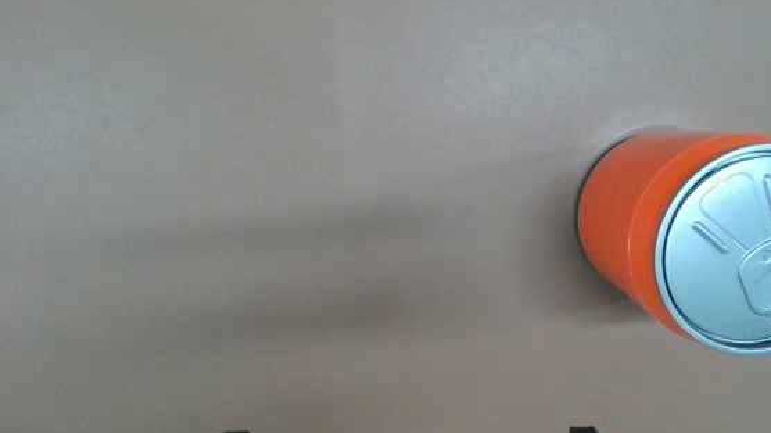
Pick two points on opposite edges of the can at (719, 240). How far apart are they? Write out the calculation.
Real size ≈ 16.1 cm
Edges: (684, 334), (760, 133)
Apparent size = √((760 - 684)² + (334 - 133)²) = 215 px
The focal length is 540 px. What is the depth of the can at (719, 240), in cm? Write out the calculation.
Depth = focal length · real size / apparent size = 540 · 16.1 / 215 = 40.4 cm
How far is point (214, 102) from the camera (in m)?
0.570
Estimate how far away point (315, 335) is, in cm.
62.5
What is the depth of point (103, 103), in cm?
56.8
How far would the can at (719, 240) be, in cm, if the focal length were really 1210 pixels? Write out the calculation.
Depth = focal length · real size / apparent size = 1210 · 16.1 / 215 = 90.6 cm
